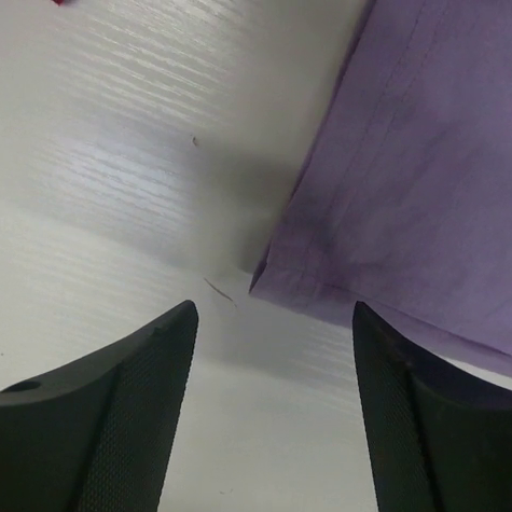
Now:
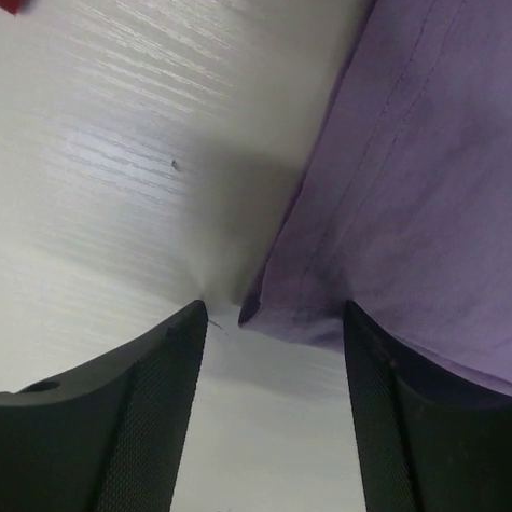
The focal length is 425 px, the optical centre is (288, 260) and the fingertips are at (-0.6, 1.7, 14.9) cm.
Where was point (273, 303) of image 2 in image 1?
[282, 272]
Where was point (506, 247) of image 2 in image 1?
[491, 220]
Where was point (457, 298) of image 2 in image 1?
[451, 270]
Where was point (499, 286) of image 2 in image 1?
[487, 258]
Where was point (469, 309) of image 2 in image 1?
[461, 281]
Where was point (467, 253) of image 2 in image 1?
[458, 227]
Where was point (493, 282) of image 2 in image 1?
[481, 255]
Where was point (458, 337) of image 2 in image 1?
[453, 309]
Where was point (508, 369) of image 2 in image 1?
[497, 337]
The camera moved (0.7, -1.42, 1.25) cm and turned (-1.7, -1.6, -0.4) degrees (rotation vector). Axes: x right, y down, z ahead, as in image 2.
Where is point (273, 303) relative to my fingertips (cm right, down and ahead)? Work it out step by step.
Same point in image 1: (282, 272)
Lens distortion: small
Corrected for the turn = (282, 272) rotated by (1.7, 1.6, 0.4) degrees = (294, 259)
Parallax in y = 259 - 303 = -44 px
Pixels from centre = 259 - 260 = -1 px
Depth = (focal length · move down - pixels from centre · move ahead) / parallax = (425 · (-1.42) - (-1) · 1.25) / (-44) = (-603.5 - (-1.25)) / (-44) = -602.25 / (-44) = 13.7 cm
Right of the camera = (x - centre x) · depth / focal length = (273 - 288) · 13.7 / 425 = -0.5 cm
Down from the camera = (y - centre y) · depth / focal length = (303 - 260) · 13.7 / 425 = 1.4 cm
Offset = (right, down, depth) - fingertips = (-0.5, 1.4, 13.7) - (-0.6, 1.7, 14.9) = (0.1, -0.3, -1.2) cm
Between the fingers? maybe
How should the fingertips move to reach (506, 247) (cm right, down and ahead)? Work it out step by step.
Same point in image 1: (491, 220)
Lens distortion: small
Corrected for the turn = (491, 220) rotated by (1.7, 1.6, 0.4) degrees = (507, 208)
Parallax in y = 208 - 247 = -39 px
Pixels from centre = 208 - 260 = -52 px
Depth = (focal length · move down - pixels from centre · move ahead) / parallax = (425 · (-1.42) - (-52) · 1.25) / (-39) = (-603.5 - (-65)) / (-39) = -538.5 / (-39) = 13.8 cm
Right of the camera = (x - centre x) · depth / focal length = (506 - 288) · 13.8 / 425 = 7.1 cm
Down from the camera = (y - centre y) · depth / focal length = (247 - 260) · 13.8 / 425 = -0.4 cm
Offset = (right, down, depth) - fingertips = (7.1, -0.4, 13.8) - (-0.6, 1.7, 14.9) = (7.7, -2.1, -1.1) cm
Between the fingers? no
